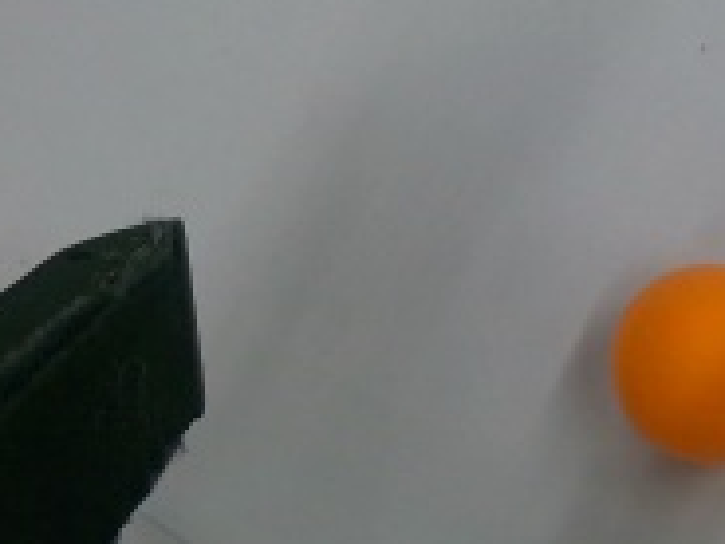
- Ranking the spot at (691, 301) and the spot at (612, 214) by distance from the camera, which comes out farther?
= spot at (612, 214)
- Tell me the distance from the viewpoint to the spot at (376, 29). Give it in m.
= 0.240
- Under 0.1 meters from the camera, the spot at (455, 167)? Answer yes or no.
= No.
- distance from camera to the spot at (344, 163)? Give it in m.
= 0.232
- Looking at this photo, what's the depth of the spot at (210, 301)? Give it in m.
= 0.234
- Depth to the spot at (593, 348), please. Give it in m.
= 0.195
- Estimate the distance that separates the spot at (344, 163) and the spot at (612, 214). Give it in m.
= 0.073
